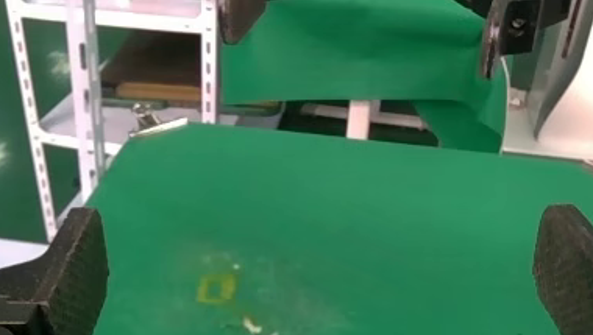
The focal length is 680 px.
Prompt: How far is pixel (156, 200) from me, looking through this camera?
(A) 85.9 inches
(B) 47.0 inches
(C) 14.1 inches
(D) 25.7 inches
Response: (D) 25.7 inches

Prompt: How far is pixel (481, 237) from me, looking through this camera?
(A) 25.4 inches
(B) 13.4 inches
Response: (A) 25.4 inches

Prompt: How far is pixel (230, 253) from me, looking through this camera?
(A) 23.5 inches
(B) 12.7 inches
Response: (A) 23.5 inches

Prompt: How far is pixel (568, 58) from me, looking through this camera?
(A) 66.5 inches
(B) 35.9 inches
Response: (A) 66.5 inches

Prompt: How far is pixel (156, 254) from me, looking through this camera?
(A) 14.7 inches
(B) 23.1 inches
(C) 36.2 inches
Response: (B) 23.1 inches

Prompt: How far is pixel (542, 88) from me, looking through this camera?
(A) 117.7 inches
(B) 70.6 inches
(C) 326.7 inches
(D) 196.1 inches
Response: (B) 70.6 inches

